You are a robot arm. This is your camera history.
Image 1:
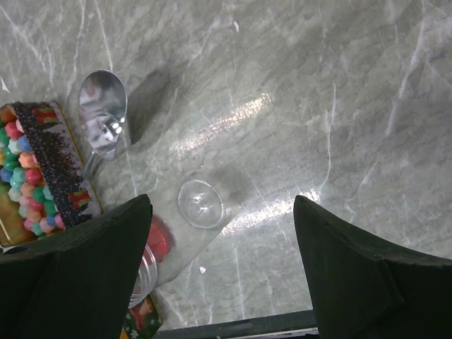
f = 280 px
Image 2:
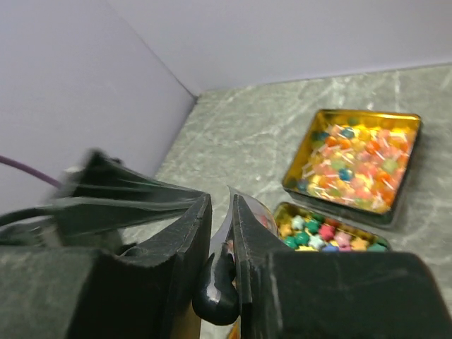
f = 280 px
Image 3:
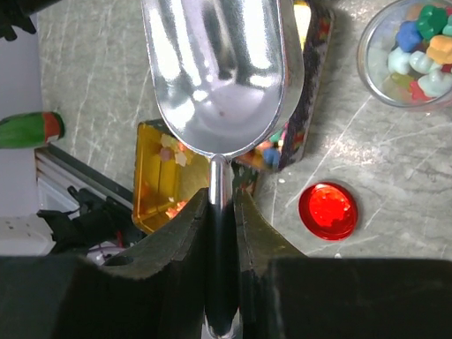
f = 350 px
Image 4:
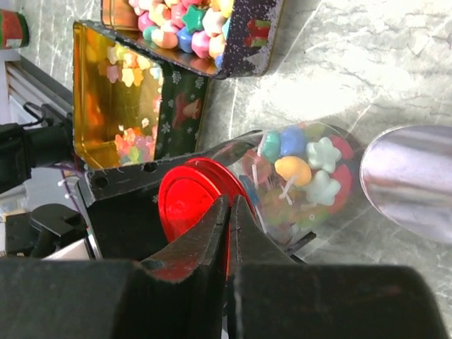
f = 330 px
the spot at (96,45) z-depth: 40.8 cm
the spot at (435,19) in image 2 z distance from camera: 44.7 cm
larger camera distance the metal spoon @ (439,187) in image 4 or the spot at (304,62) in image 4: the spot at (304,62) in image 4
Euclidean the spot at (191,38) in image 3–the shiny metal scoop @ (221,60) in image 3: 1.4 cm
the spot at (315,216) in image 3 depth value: 39.3 cm
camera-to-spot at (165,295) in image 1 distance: 36.9 cm
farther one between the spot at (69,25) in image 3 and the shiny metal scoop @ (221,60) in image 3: the spot at (69,25) in image 3
